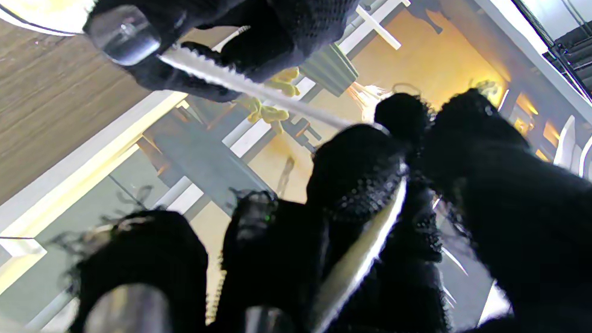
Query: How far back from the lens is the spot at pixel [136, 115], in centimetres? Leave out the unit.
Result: 51.2
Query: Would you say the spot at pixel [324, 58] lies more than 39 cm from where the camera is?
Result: Yep.
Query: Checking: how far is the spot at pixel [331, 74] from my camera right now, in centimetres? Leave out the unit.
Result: 64.7
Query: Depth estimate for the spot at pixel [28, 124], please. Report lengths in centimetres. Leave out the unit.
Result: 34.8
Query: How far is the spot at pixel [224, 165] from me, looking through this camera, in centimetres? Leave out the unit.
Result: 56.3
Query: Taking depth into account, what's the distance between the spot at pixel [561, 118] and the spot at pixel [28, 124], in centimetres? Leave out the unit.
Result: 104.9
